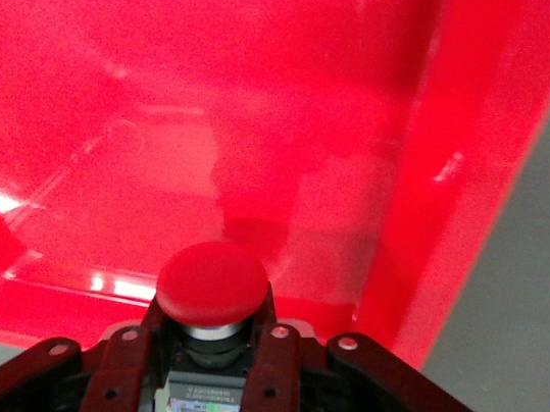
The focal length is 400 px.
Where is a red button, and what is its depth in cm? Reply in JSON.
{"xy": [213, 285], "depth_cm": 13.3}
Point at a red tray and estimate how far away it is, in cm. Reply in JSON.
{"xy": [322, 96], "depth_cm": 13.7}
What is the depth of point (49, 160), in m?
0.18
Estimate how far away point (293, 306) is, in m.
0.20
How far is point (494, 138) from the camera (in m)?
0.11
